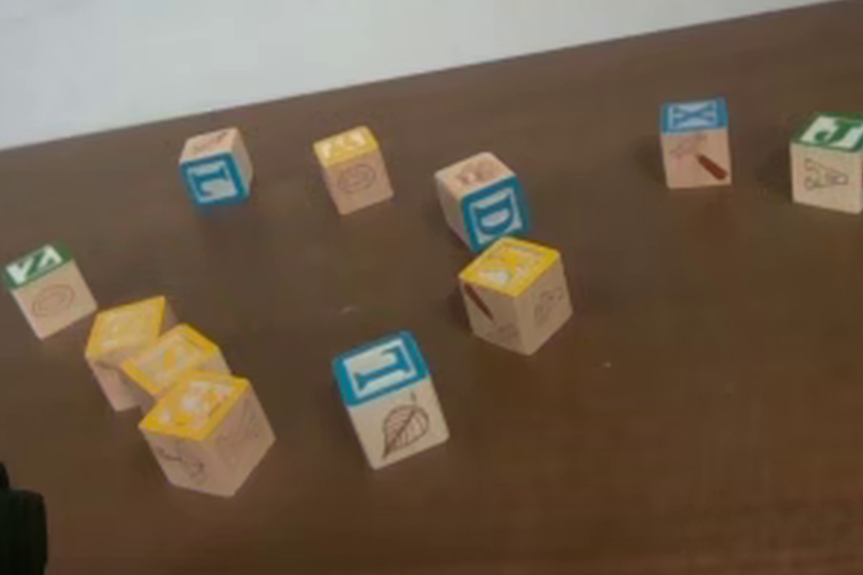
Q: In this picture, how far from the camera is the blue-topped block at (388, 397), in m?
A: ~0.327 m
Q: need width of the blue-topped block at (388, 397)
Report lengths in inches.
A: ~1.2 in
